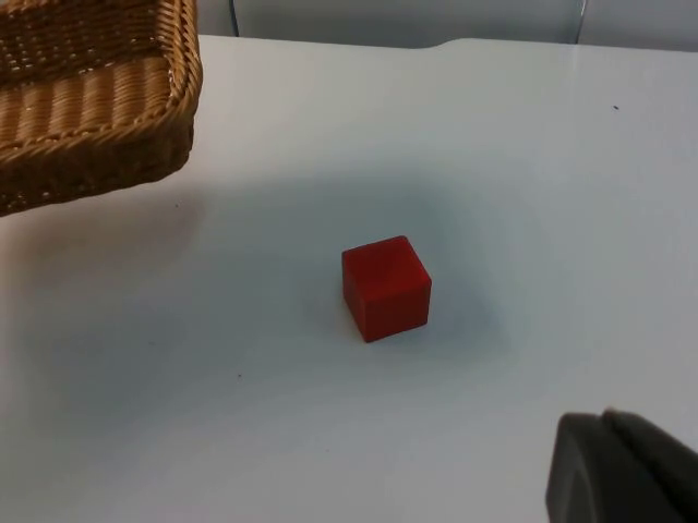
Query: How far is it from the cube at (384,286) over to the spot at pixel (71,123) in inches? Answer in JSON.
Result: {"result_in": 10.2}
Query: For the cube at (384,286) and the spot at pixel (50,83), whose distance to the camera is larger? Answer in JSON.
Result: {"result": "spot at pixel (50,83)"}
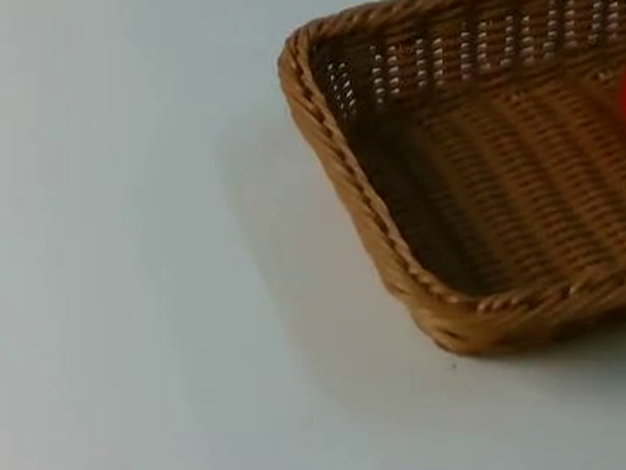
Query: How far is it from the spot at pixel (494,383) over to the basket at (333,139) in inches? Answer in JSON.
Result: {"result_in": 5.1}
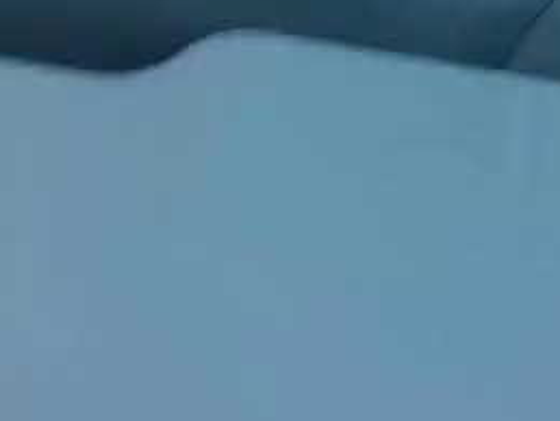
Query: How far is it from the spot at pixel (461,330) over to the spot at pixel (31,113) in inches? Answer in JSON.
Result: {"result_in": 7.2}
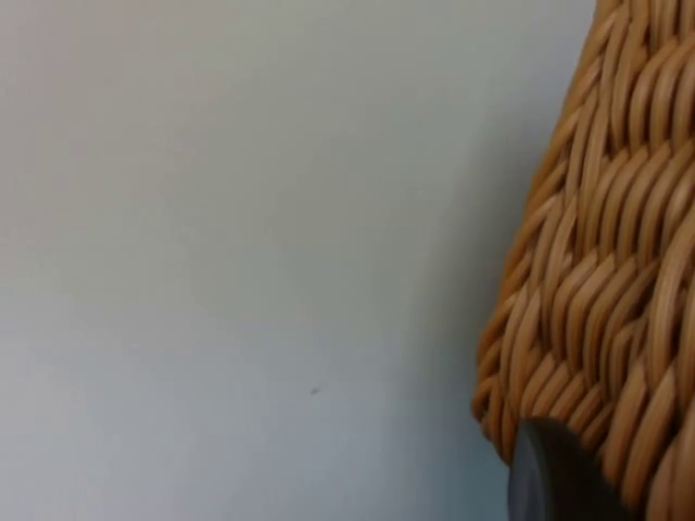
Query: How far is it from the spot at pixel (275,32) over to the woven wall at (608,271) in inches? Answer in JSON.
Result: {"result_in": 4.8}
